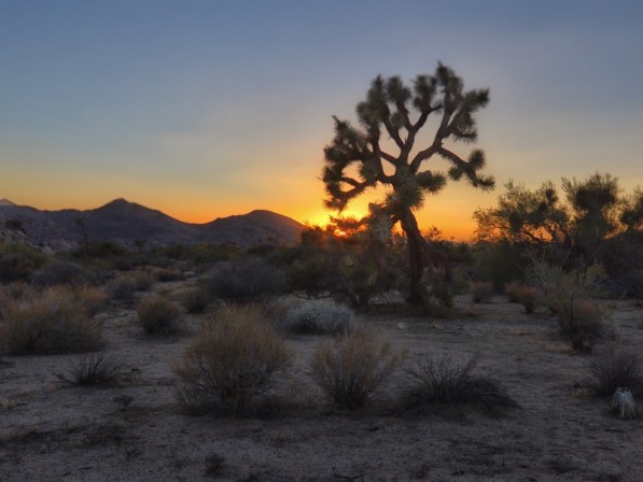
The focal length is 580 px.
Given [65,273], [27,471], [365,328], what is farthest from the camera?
[65,273]

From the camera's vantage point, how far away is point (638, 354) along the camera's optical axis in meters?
7.11

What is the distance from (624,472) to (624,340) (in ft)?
25.8

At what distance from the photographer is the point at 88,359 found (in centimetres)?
948

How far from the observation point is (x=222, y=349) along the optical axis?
6.57m

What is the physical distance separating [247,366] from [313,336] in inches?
253

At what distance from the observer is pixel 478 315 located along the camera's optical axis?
16863 mm

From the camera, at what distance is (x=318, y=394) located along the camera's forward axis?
7361 mm

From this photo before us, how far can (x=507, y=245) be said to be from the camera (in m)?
26.9

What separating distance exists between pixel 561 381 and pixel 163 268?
3268 cm

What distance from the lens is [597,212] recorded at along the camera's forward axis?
26003 mm

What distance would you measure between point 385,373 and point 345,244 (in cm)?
1182

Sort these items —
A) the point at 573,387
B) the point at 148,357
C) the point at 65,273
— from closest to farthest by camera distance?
the point at 573,387, the point at 148,357, the point at 65,273

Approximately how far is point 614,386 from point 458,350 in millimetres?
4005

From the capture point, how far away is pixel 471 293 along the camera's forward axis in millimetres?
24822

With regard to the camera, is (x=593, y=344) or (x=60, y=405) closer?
(x=60, y=405)

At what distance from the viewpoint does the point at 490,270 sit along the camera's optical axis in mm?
26604

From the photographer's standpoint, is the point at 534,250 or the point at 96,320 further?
the point at 534,250

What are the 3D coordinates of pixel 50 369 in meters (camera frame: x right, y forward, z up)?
(-4.07, 9.22, -1.97)

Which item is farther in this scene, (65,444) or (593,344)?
(593,344)

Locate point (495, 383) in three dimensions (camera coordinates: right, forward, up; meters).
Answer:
(2.17, 6.88, -1.77)

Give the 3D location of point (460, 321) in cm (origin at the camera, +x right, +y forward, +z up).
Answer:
(388, 1561, -224)

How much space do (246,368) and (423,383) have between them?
2153 millimetres
